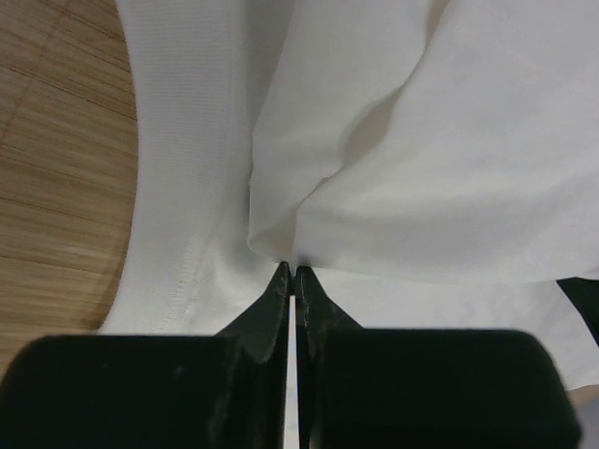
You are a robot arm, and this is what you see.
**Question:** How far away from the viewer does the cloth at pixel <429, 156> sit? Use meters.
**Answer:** 0.136 meters

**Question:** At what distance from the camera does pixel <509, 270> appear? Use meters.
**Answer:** 0.185 meters

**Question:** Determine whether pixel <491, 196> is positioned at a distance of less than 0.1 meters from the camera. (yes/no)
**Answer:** No

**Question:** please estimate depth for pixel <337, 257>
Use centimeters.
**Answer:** 15.6 centimeters

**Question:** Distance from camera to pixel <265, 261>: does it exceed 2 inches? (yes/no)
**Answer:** Yes

